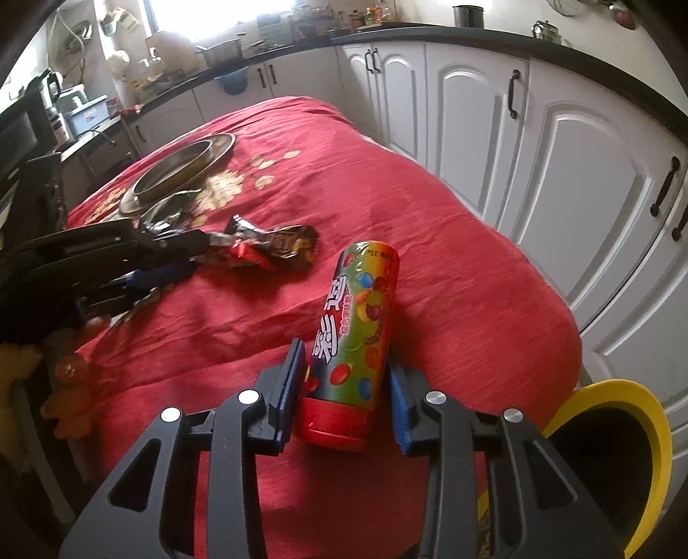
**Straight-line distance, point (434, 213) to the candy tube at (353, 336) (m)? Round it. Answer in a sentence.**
Point (434, 213) and the candy tube at (353, 336) are 0.11 m apart.

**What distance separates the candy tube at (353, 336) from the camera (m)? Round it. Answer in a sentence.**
In camera coordinates, the candy tube at (353, 336) has a depth of 0.10 m.

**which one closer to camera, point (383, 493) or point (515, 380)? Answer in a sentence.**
Of point (383, 493) and point (515, 380), nearest the camera position is point (383, 493).

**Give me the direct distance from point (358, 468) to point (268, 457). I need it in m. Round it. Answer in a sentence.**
A string stretched from point (358, 468) to point (268, 457) would measure 0.04 m.

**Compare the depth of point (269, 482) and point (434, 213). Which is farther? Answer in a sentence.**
Of point (269, 482) and point (434, 213), the more remote from the camera is point (434, 213).

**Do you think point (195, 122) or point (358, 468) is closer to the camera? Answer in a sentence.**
Of point (195, 122) and point (358, 468), the one in front from the camera's view is point (358, 468).

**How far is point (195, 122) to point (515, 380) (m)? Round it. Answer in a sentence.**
In the real scene, point (195, 122) and point (515, 380) are separated by 1.65 m, point to point.

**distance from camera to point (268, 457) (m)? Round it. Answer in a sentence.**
The camera sees point (268, 457) at a depth of 0.09 m.

